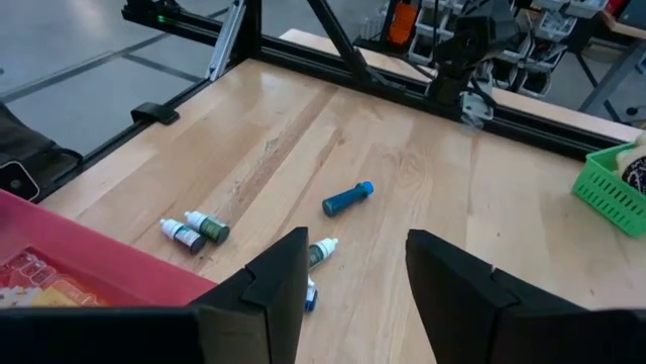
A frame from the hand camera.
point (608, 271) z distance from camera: 357 mm
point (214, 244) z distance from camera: 314 mm
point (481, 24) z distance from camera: 442 mm
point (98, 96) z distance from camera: 1790 mm
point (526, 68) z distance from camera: 1821 mm
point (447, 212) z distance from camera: 388 mm
